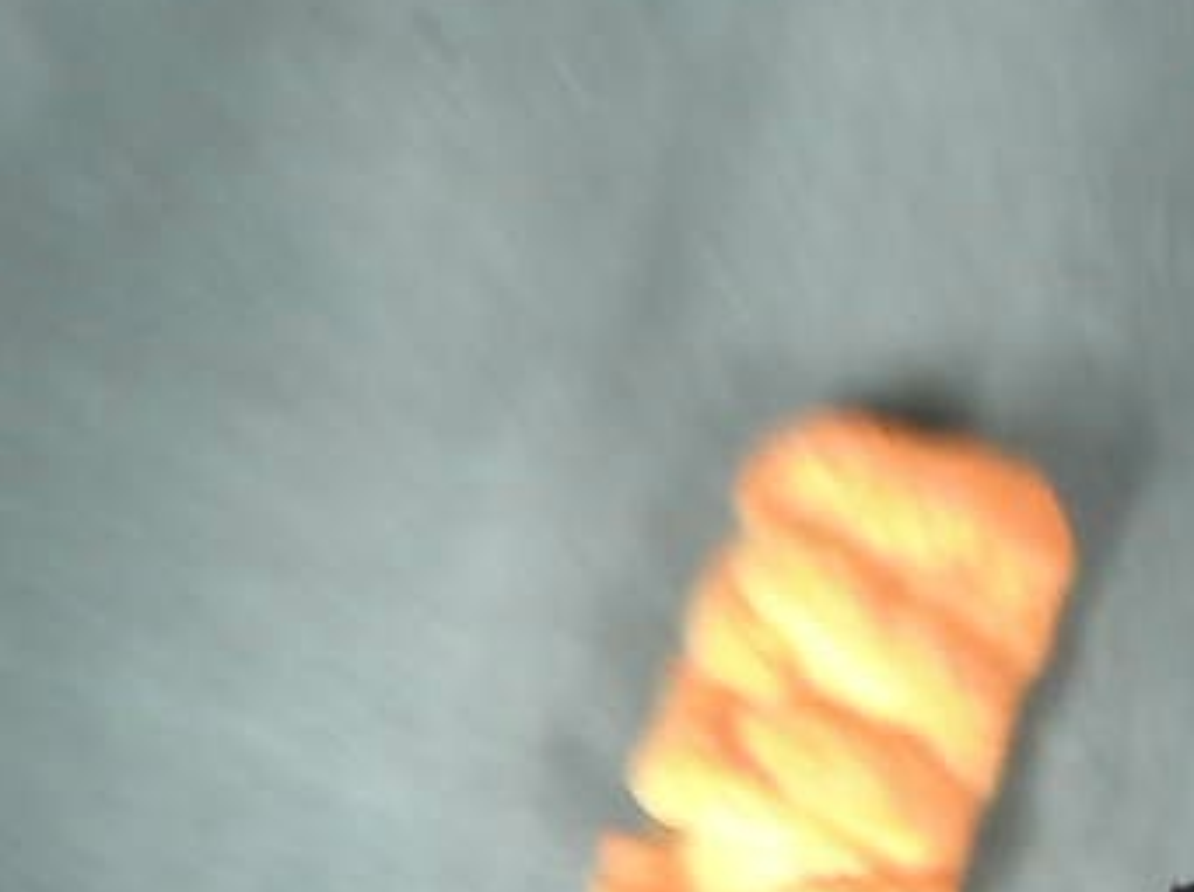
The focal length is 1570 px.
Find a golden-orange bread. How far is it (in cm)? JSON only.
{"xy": [870, 638], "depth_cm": 24.7}
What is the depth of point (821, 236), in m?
0.29
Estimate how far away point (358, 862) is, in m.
0.31
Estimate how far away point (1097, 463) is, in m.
0.28
